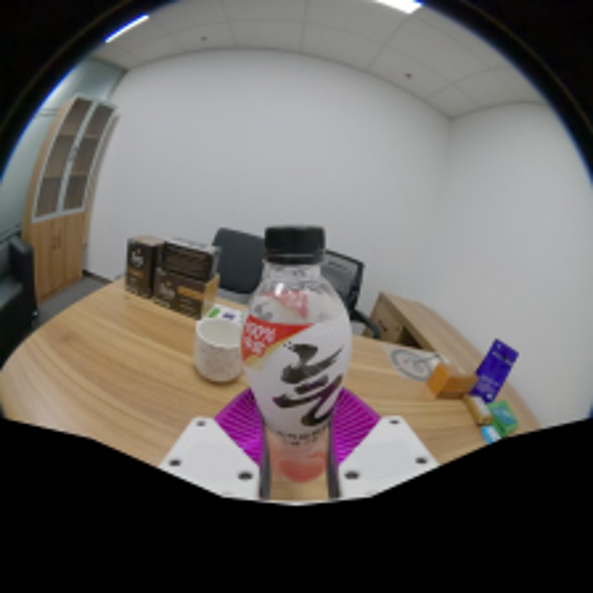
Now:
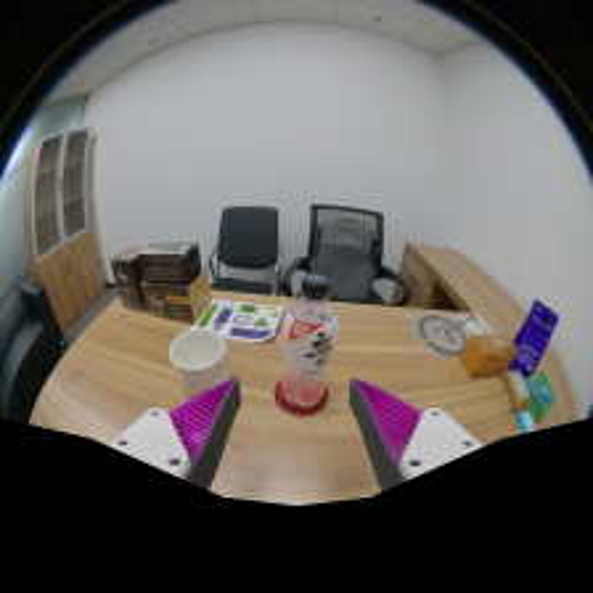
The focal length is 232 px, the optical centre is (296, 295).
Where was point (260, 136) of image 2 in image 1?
[268, 168]
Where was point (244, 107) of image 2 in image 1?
[262, 136]
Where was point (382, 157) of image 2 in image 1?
[372, 211]
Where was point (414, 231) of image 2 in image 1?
[388, 283]
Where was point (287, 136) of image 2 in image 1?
[292, 174]
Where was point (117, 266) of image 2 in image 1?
[135, 247]
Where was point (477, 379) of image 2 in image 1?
[442, 400]
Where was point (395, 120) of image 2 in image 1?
[393, 178]
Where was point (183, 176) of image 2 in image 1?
[188, 187]
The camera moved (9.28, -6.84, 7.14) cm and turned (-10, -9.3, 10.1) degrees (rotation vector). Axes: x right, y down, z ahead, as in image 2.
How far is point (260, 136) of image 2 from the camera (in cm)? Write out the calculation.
Match in image 1: (268, 168)
Lens distortion: too large to triangulate
Depth: about 129.4 cm
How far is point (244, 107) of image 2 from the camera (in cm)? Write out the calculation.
Match in image 1: (262, 136)
Lens distortion: too large to triangulate
Depth: about 117.2 cm
